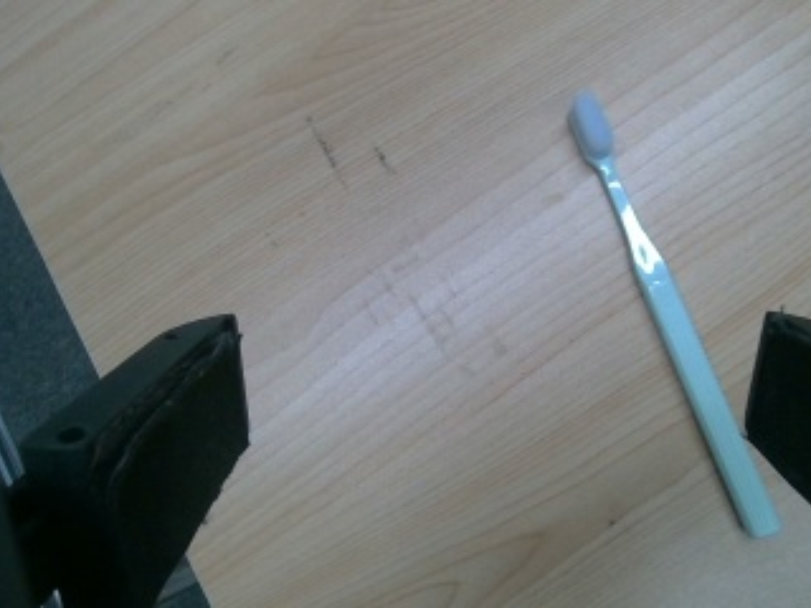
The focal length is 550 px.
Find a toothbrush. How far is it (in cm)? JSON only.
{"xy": [670, 320], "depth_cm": 21.6}
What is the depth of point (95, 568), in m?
0.06
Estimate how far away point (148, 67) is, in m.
0.28
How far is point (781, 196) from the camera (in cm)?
22.2
